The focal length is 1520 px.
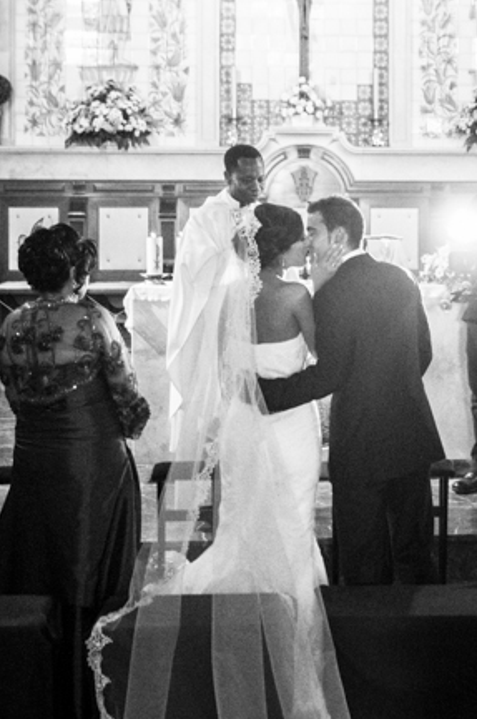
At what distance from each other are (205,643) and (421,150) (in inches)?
376

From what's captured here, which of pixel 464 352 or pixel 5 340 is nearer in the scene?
pixel 5 340

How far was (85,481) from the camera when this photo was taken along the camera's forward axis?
4.95 m

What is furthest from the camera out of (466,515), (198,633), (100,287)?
(100,287)

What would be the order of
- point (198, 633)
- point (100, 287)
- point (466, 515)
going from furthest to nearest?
1. point (100, 287)
2. point (466, 515)
3. point (198, 633)

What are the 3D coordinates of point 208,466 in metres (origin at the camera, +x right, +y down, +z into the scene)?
(-0.09, 0.33, 4.62)

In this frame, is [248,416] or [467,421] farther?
[467,421]

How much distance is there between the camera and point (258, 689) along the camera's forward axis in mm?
4192

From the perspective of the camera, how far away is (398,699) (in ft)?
15.2

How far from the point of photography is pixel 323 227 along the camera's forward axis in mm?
5043

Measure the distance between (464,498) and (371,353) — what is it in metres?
2.35

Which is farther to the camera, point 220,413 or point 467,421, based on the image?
point 467,421

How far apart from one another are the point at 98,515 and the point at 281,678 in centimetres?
99

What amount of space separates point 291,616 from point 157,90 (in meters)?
9.97

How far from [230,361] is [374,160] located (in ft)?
30.2

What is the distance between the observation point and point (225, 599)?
4.32 metres

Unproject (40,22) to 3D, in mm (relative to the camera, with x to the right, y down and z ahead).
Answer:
(-1748, -2975, 13740)

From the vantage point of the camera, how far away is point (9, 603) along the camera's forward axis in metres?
4.72

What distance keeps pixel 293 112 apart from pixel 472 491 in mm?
7036

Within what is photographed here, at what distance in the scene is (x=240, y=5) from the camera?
13.8m

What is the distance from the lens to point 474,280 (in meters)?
6.68

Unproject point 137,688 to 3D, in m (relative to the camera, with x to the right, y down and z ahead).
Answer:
(-0.29, 0.94, 4.34)

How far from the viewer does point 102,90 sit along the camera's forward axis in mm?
13132
